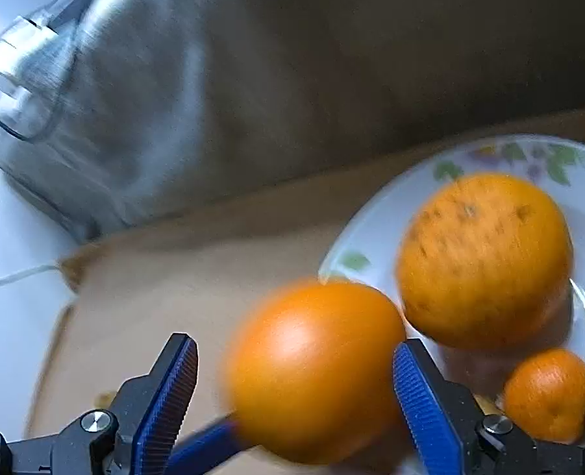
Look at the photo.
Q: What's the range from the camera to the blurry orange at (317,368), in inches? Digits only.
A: 4.7
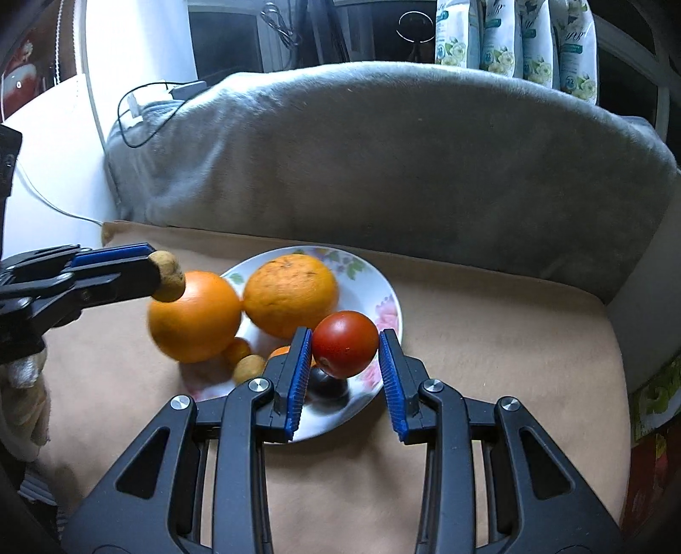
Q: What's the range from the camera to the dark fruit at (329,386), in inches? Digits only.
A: 5.4
